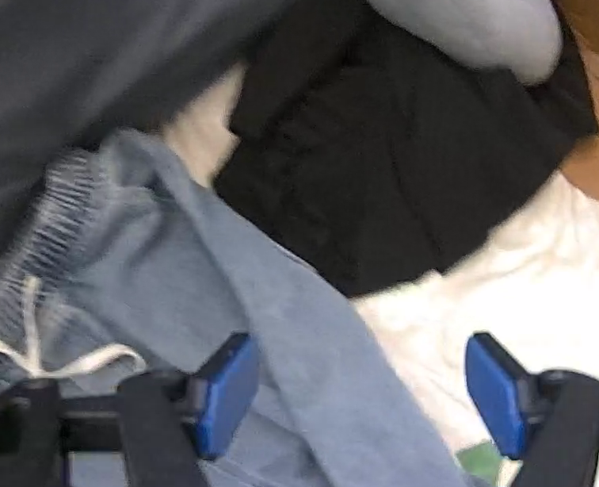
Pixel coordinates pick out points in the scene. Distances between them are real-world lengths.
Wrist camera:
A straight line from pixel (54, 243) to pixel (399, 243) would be 26.4 centimetres long.
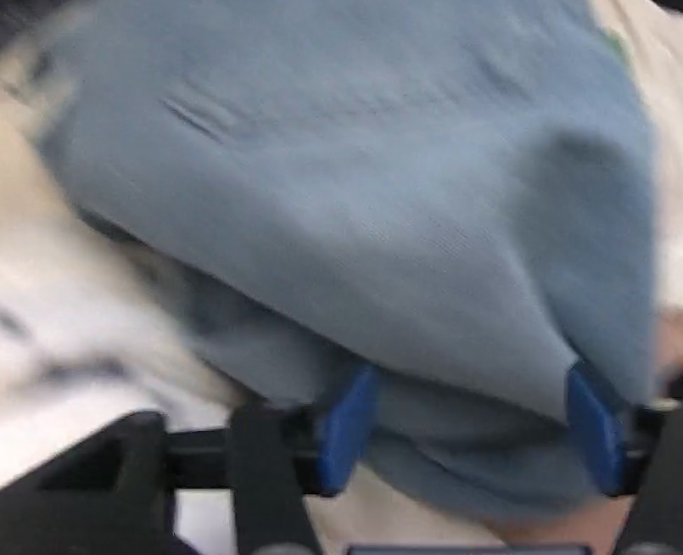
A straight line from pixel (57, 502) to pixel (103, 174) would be 15.3 centimetres long.
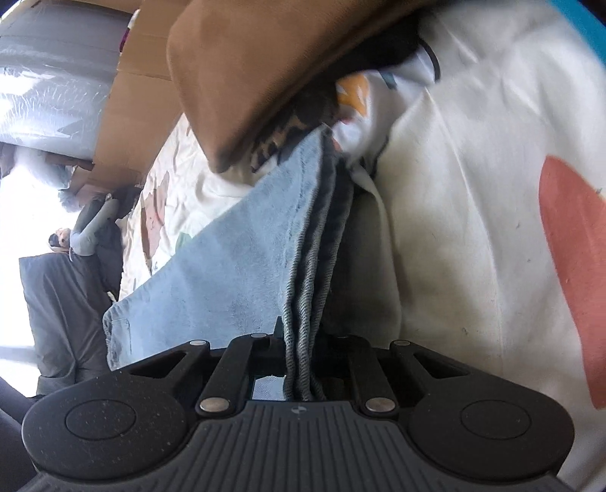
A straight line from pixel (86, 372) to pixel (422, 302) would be 119.3 centimetres long.
